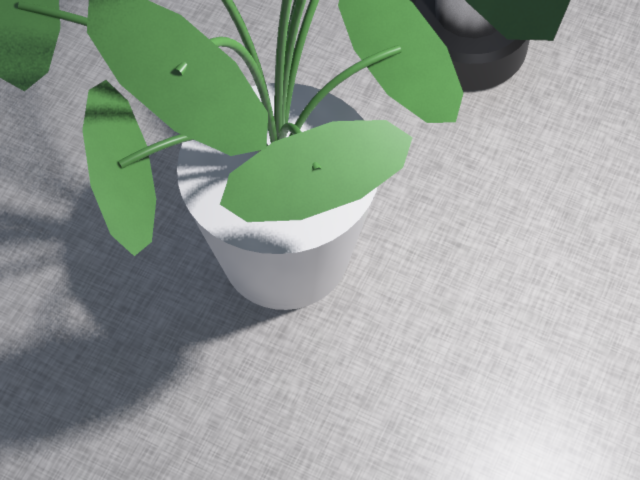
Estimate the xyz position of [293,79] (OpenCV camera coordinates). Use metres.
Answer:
(-0.012, -0.075, 0.586)

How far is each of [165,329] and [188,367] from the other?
0.088 ft

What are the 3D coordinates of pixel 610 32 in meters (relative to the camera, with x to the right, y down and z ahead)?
(0.184, -0.132, 0.791)

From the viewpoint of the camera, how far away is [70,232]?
2.378ft

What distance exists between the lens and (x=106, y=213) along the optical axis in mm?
534

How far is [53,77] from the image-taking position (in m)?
0.780

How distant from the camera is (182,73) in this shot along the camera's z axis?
1.558 feet

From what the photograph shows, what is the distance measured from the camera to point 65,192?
0.738 metres

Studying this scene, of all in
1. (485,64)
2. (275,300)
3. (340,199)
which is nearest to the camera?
(340,199)

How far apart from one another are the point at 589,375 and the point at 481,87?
194 millimetres

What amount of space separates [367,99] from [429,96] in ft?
0.608

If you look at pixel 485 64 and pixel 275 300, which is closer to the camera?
pixel 275 300

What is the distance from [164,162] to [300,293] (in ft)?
0.440

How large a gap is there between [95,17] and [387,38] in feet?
0.545

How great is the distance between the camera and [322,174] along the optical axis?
0.534m

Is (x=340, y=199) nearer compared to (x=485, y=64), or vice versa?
(x=340, y=199)

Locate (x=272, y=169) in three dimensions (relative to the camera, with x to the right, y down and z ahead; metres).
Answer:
(-0.020, -0.030, 0.531)

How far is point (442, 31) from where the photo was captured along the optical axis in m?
0.749

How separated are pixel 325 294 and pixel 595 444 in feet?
0.548

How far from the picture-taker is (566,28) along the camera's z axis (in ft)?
2.603

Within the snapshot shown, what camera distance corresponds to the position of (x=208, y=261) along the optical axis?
0.714 meters

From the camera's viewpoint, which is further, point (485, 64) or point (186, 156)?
point (485, 64)

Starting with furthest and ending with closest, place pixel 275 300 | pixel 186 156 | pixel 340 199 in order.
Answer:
pixel 275 300
pixel 186 156
pixel 340 199
